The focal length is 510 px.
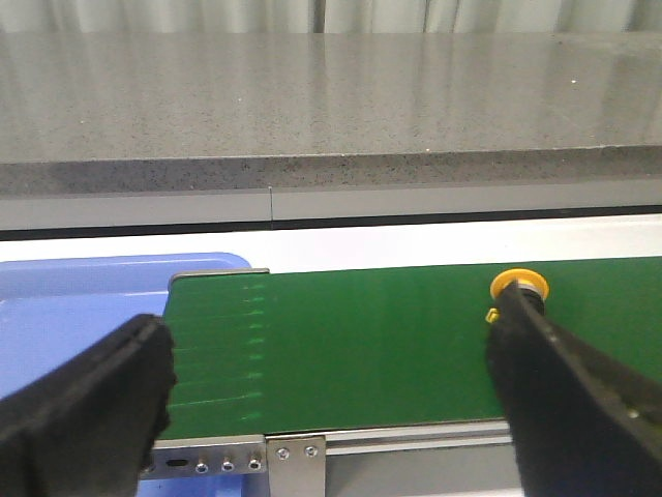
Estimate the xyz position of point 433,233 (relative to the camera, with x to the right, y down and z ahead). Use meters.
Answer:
(0.121, 0.007, 0.604)

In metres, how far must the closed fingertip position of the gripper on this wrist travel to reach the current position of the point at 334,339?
0.237

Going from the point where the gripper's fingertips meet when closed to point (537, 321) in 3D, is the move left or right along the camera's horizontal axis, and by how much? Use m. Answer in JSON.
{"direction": "right", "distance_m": 0.042}

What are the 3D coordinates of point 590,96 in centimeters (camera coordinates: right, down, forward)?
(37.4, -19.0, 74.5)

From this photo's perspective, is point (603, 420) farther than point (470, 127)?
No

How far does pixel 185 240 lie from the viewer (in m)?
0.577

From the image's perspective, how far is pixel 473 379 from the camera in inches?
12.68

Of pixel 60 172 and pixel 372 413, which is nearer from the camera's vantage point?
pixel 372 413

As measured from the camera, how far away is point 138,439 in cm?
10.0

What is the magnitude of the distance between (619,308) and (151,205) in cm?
46.2

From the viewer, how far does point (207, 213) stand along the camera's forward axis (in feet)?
1.913

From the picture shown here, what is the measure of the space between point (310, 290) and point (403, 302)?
7.2 centimetres

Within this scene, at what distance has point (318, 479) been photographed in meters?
0.311

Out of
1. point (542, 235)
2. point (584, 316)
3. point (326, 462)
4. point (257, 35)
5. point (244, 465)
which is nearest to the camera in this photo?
point (244, 465)

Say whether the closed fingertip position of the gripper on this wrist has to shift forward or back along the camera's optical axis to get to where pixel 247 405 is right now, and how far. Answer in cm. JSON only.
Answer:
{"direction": "forward", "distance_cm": 18.3}

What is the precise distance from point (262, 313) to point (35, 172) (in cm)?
32.0

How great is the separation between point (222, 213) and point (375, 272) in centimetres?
24.1

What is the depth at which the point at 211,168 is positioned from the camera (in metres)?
0.546

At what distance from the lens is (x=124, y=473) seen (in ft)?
0.310

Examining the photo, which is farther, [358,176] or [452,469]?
[358,176]

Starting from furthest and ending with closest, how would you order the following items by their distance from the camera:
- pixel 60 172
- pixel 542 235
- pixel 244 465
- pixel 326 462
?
pixel 542 235, pixel 60 172, pixel 326 462, pixel 244 465

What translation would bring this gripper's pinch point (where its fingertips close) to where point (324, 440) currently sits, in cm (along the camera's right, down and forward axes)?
(-0.4, 8.6, 17.2)

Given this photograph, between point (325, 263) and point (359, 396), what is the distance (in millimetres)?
247

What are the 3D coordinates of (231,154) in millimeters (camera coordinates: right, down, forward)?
(-108, -78, 546)

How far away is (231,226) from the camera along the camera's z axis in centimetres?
59.8

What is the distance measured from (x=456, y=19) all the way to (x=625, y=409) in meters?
1.176

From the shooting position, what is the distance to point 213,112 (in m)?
0.658
